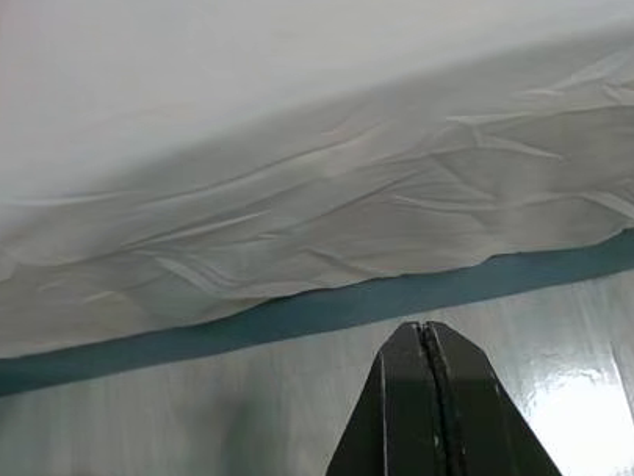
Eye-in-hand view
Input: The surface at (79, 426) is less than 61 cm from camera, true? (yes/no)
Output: no
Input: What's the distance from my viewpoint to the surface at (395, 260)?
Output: 54 cm
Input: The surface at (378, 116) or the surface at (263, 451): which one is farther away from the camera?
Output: the surface at (263, 451)
